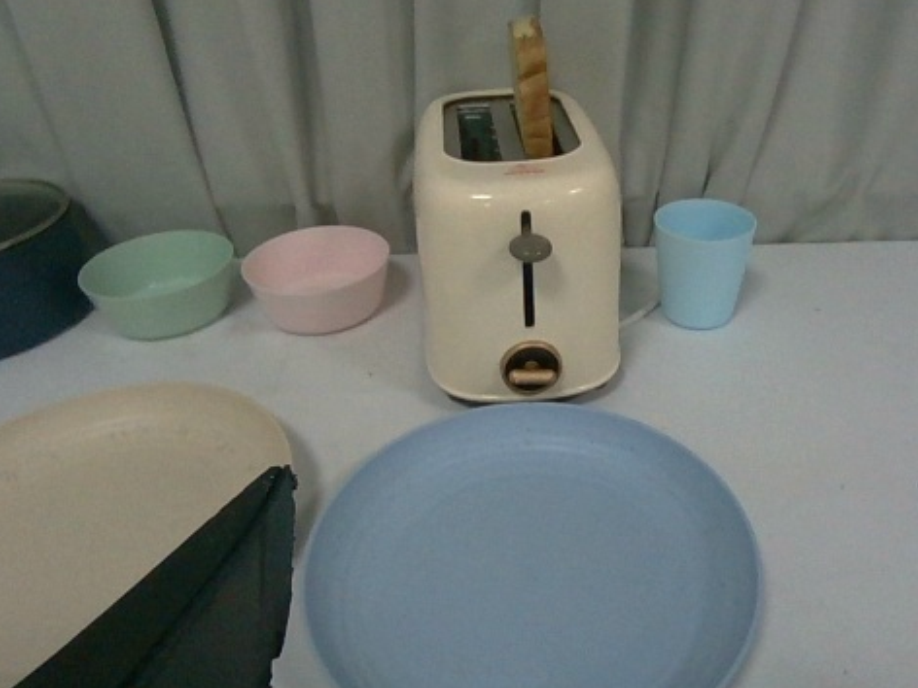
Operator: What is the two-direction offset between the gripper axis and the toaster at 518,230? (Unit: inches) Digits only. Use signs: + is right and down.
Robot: [-0.3, 4.9]
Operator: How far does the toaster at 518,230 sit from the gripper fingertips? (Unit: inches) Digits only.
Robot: 14.2
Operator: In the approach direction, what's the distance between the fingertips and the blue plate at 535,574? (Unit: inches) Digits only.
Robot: 7.7
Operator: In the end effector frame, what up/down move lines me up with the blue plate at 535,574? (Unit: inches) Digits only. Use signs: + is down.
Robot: 9.9
